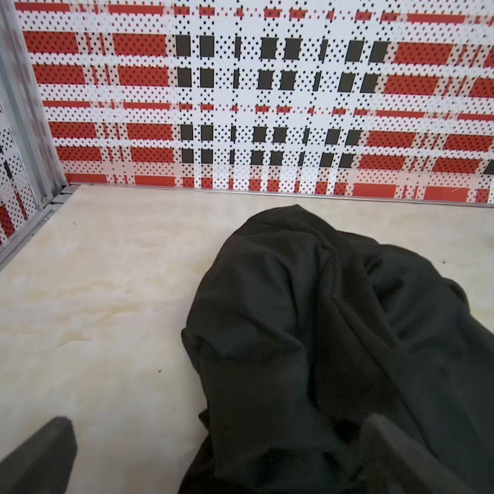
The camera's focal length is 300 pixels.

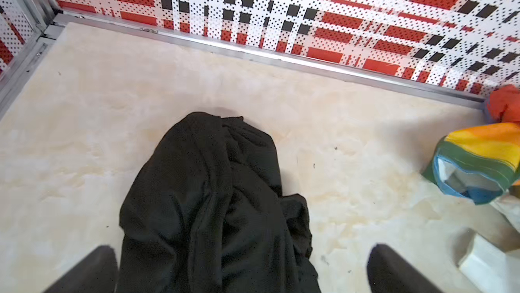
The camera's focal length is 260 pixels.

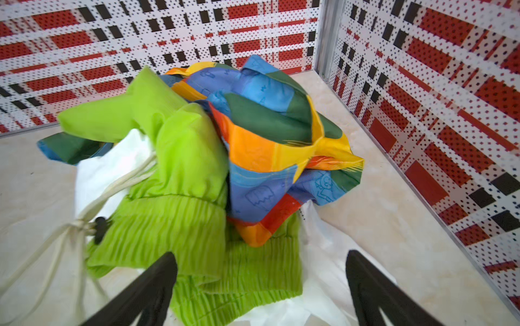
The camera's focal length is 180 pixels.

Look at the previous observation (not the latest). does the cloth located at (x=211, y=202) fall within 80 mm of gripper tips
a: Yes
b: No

b

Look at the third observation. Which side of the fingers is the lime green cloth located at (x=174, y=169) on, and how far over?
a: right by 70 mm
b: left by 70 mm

b

